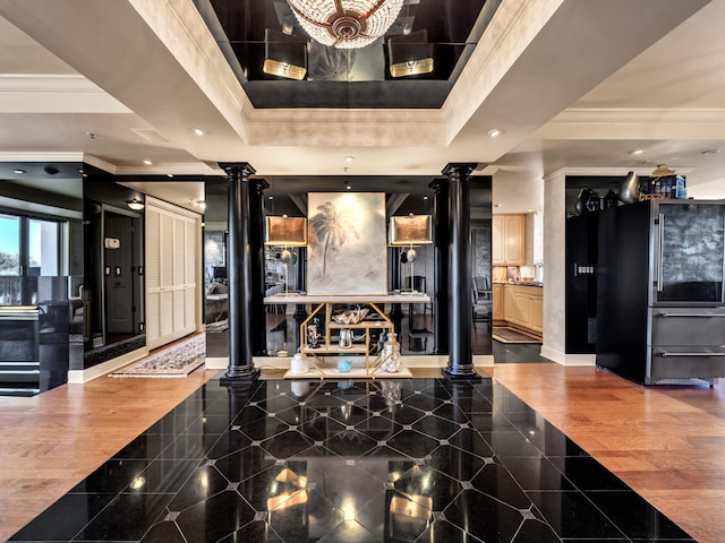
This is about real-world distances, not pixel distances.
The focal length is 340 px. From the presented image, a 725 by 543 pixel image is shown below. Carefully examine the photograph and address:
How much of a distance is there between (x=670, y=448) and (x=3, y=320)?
23.1 ft

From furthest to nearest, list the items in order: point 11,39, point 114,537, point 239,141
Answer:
point 239,141 > point 11,39 > point 114,537

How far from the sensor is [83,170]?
409cm

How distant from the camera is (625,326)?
4.06m

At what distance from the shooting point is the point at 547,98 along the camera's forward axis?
7.84 ft

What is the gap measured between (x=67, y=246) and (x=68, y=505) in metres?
3.40

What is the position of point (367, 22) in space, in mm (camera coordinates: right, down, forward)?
(27, -1330, 1784)

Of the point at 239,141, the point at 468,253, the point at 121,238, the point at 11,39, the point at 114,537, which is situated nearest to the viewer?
the point at 114,537

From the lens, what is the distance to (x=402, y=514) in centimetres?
183

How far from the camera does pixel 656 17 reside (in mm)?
1585

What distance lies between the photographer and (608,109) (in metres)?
3.32

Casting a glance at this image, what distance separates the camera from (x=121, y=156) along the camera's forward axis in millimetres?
4020

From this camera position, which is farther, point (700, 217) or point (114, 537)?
point (700, 217)

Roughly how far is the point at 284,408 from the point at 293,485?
119cm

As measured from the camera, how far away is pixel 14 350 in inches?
166

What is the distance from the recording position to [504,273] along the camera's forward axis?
855 centimetres

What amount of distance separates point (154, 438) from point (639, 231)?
17.5 feet

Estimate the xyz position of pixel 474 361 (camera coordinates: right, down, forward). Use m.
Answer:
(1.57, 1.26, 4.71)

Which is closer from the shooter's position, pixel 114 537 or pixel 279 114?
pixel 114 537

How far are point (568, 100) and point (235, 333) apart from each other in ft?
13.1

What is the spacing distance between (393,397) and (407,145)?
2.60 meters

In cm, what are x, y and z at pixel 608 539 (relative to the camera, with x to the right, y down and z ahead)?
(123, 134, 167)

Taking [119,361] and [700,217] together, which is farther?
[119,361]
